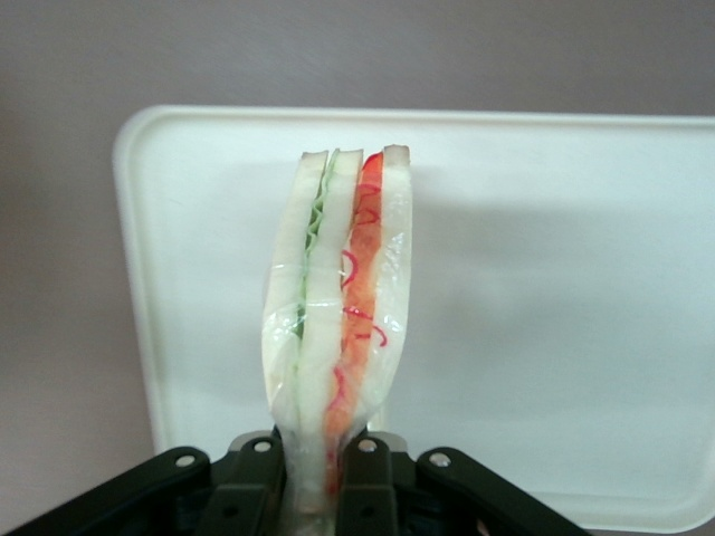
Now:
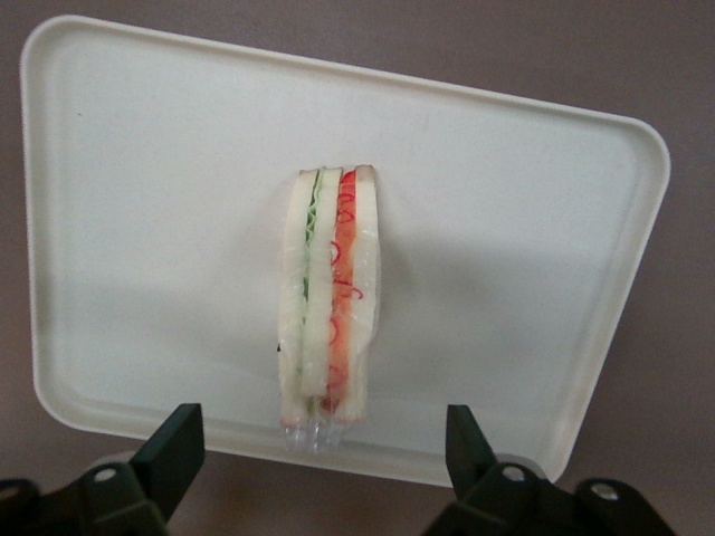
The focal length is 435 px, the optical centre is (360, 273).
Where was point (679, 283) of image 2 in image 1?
out of view
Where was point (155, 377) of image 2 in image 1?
hidden
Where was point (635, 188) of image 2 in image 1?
out of view
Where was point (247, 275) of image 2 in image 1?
hidden
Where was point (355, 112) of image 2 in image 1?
[463, 157]
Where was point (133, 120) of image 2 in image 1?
[231, 199]
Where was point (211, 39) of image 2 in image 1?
[302, 106]
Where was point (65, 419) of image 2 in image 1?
hidden
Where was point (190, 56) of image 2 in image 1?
[282, 127]
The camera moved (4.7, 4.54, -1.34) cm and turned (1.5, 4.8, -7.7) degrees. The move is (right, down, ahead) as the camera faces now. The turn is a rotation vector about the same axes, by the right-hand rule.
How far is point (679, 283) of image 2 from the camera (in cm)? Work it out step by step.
Same point in image 1: out of view, so can't triangulate
Depth by eye ≈ 28.1 cm
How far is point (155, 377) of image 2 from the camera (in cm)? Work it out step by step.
Same point in image 1: hidden, so can't triangulate
Depth by eye ≈ 30.6 cm
